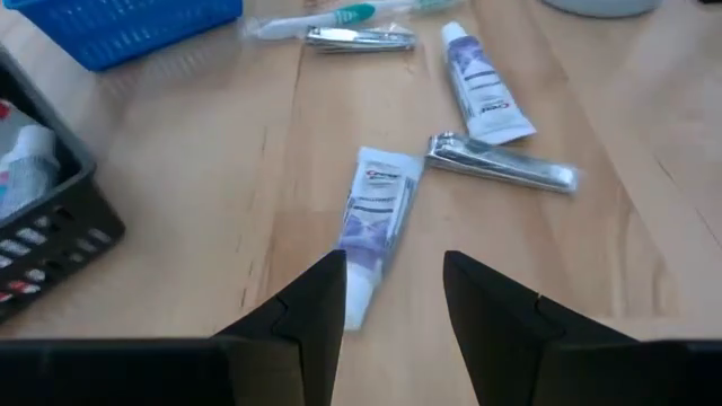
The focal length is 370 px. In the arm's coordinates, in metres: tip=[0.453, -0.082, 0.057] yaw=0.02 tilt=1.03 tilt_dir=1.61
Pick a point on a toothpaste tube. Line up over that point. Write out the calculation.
Toothpaste tube: at (389, 170)
Where the gripper would land: (393, 336)
Gap right in the image ≈ 0.003 m
Gap up in the image ≈ 0.084 m
Image right, in the arm's axes = (cos(yaw), sin(yaw)) = (cos(0.02), sin(0.02)) = (1.000, 0.020)
Image up, in the arm's axes = (-sin(yaw), cos(yaw)) = (-0.020, 1.000)
Move = gap right · image right + gap up · image up = 0.003 · (1.000, 0.020) + 0.084 · (-0.020, 1.000) = (0.001, 0.084) m
Goal = tip + move = (0.453, -0.082) + (0.001, 0.084) = (0.454, 0.002) m
Distance to move = √(0.001² + 0.084²) = 0.084 m
Already lined up (within 0.02 m)? 0.084 ≥ 0.02, so no
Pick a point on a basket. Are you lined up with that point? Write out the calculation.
Basket: at (106, 32)
Where the gripper would land: (393, 336)
Gap right in the image ≈ -0.189 m
Gap up in the image ≈ 0.199 m
Image right, in the arm's axes = (cos(yaw), sin(yaw)) = (cos(0.02), sin(0.02)) = (1.000, 0.020)
Image up, in the arm's axes = (-sin(yaw), cos(yaw)) = (-0.020, 1.000)
Move = gap right · image right + gap up · image up = -0.189 · (1.000, 0.020) + 0.199 · (-0.020, 1.000) = (-0.193, 0.195) m
Goal = tip + move = (0.453, -0.082) + (-0.193, 0.195) = (0.260, 0.113) m
Distance to move = √((-0.193)² + 0.195²) = 0.274 m
Lined up (within 0.02 m)? 0.274 ≥ 0.02, so no
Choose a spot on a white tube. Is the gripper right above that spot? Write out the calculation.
White tube: at (498, 123)
Where the gripper would land: (393, 336)
Gap right in the image ≈ 0.066 m
Gap up in the image ≈ 0.115 m
Image right, in the arm's axes = (cos(yaw), sin(yaw)) = (cos(0.02), sin(0.02)) = (1.000, 0.020)
Image up, in the arm's axes = (-sin(yaw), cos(yaw)) = (-0.020, 1.000)
Move = gap right · image right + gap up · image up = 0.066 · (1.000, 0.020) + 0.115 · (-0.020, 1.000) = (0.064, 0.116) m
Goal = tip + move = (0.453, -0.082) + (0.064, 0.116) = (0.517, 0.034) m
Distance to move = √(0.064² + 0.116²) = 0.132 m
Lined up (within 0.02 m)? 0.132 ≥ 0.02, so no
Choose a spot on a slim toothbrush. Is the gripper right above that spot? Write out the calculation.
Slim toothbrush: at (282, 28)
Where the gripper would land: (393, 336)
Gap right in the image ≈ -0.072 m
Gap up in the image ≈ 0.227 m
Image right, in the arm's axes = (cos(yaw), sin(yaw)) = (cos(0.02), sin(0.02)) = (1.000, 0.020)
Image up, in the arm's axes = (-sin(yaw), cos(yaw)) = (-0.020, 1.000)
Move = gap right · image right + gap up · image up = -0.072 · (1.000, 0.020) + 0.227 · (-0.020, 1.000) = (-0.077, 0.226) m
Goal = tip + move = (0.453, -0.082) + (-0.077, 0.226) = (0.376, 0.144) m
Distance to move = √((-0.077)² + 0.226²) = 0.239 m
Lined up (within 0.02 m)? 0.239 ≥ 0.02, so no
